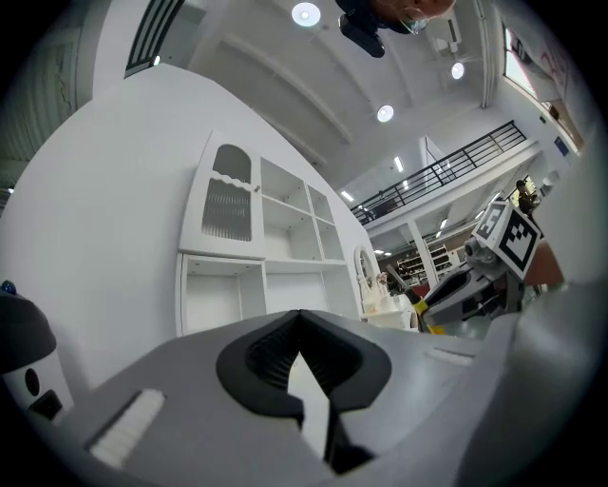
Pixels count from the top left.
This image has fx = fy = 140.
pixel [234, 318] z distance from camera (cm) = 58.1
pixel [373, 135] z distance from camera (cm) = 418.0
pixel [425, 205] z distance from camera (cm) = 360.3
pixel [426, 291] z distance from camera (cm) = 327.9
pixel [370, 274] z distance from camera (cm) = 207.1
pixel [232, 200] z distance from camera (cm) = 51.6
